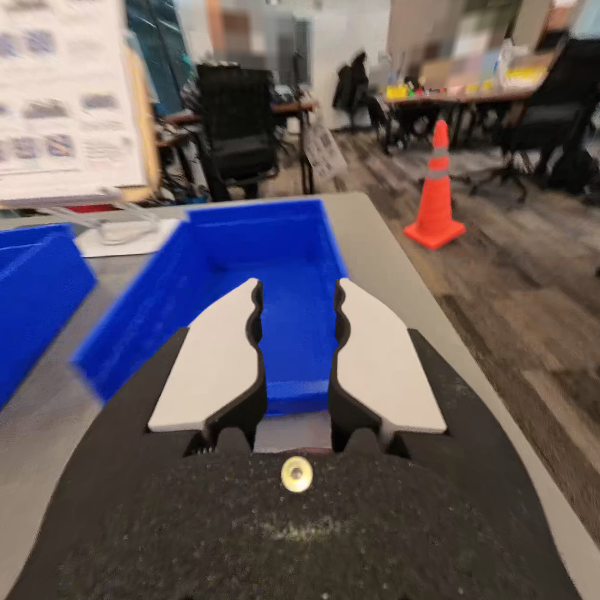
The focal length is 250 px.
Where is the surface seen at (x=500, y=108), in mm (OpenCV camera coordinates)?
(1666, -1588, 2089)

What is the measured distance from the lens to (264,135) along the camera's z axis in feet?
5.93

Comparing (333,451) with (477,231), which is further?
(477,231)

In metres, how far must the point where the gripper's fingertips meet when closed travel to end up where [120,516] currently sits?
0.12

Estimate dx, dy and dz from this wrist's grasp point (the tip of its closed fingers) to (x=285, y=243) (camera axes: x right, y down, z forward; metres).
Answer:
(-0.024, -0.085, 0.280)

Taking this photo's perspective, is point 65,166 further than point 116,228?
No

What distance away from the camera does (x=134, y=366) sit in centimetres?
23.1

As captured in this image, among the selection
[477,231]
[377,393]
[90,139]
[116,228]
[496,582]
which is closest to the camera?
[496,582]

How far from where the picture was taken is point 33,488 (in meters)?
0.21

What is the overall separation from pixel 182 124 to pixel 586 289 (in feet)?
9.25

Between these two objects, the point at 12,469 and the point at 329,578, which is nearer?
the point at 329,578

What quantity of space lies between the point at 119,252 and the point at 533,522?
2.095ft

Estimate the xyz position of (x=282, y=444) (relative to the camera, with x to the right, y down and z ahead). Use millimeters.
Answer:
(-16, 127, 221)

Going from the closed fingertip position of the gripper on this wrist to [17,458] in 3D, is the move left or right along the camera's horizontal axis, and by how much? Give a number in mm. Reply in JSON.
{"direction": "left", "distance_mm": 253}

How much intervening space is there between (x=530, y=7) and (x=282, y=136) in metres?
3.83

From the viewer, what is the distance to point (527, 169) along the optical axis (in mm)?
2645

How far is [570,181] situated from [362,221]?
3034 millimetres

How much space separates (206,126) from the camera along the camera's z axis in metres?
1.64

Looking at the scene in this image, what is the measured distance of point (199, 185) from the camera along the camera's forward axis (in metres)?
2.19

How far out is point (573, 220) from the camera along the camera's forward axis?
6.255 ft

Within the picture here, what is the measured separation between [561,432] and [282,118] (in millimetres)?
2496

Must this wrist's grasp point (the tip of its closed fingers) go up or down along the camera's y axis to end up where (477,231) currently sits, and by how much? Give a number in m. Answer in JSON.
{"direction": "up", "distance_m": 0.509}

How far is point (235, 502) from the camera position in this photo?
4.5 cm

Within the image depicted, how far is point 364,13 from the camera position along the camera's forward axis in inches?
173.27

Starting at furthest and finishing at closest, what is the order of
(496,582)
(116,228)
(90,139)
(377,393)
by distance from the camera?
(116,228) → (90,139) → (377,393) → (496,582)

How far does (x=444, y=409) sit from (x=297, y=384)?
0.484ft

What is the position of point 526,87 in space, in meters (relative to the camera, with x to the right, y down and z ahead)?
(1.715, -1.611, 1.907)
